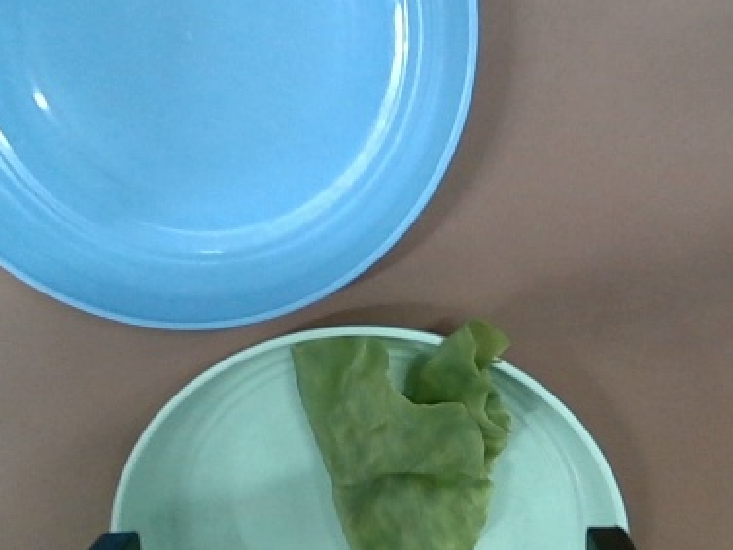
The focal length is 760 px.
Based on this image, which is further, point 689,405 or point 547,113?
point 689,405

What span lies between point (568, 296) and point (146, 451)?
0.549 feet

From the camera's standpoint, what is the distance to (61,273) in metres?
0.269

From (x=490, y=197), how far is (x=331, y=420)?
0.100 meters

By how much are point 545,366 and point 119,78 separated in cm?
18.8

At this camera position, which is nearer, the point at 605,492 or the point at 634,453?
the point at 605,492

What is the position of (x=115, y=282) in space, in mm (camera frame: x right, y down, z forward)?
(-89, 3, 273)

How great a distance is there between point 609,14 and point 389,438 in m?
0.166

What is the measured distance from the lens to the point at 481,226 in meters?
0.276

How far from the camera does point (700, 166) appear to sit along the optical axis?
262mm

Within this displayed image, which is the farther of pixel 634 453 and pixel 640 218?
pixel 634 453

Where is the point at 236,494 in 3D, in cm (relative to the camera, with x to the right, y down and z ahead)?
(-5.2, 8.8, 30.7)

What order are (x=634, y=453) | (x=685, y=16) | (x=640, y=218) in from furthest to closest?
(x=634, y=453)
(x=640, y=218)
(x=685, y=16)

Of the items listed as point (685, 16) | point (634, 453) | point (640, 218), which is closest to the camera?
point (685, 16)

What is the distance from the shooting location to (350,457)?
27.8 centimetres

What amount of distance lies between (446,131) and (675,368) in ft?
0.434

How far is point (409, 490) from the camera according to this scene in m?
0.279

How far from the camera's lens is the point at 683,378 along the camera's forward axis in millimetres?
285

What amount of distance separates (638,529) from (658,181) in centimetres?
14.5

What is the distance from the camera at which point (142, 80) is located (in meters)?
0.265

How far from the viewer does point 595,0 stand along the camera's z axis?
0.250 meters

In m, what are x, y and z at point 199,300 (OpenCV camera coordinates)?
(-0.059, 0.009, 0.273)

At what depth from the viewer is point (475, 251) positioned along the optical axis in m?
0.279
